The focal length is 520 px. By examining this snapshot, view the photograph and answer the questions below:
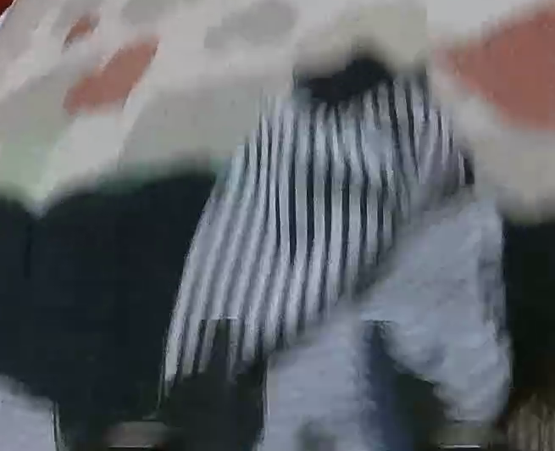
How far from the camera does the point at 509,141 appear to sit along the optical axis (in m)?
0.20

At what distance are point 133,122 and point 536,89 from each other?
0.778 ft

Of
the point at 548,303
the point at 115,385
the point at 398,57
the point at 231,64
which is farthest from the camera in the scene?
the point at 231,64

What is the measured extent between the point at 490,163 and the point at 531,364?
0.09 meters

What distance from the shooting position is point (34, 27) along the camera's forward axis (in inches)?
20.30

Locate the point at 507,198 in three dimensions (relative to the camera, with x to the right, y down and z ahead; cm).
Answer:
(8.9, -1.0, 18.7)

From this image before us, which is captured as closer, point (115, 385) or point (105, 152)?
point (115, 385)

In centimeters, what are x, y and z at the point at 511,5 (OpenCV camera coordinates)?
(12.4, -11.6, 23.9)

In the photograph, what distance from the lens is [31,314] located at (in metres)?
0.23

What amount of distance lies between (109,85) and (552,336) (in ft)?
1.11

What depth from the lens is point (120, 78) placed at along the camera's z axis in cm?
36.8

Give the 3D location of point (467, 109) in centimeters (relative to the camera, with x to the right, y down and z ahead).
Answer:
(8.4, -5.1, 21.7)

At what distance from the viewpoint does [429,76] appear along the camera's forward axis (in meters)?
0.24

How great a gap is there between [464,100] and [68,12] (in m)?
0.45

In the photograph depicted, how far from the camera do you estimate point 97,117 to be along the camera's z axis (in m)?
0.35

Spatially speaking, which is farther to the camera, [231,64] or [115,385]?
[231,64]

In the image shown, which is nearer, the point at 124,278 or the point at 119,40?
the point at 124,278

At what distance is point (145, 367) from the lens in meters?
0.20

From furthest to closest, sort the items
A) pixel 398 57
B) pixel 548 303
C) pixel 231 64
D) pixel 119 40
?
pixel 119 40 > pixel 231 64 > pixel 398 57 > pixel 548 303

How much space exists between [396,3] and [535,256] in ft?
0.60

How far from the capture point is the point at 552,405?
0.14 metres

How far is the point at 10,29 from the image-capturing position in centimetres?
54.1

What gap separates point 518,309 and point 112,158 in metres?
0.25
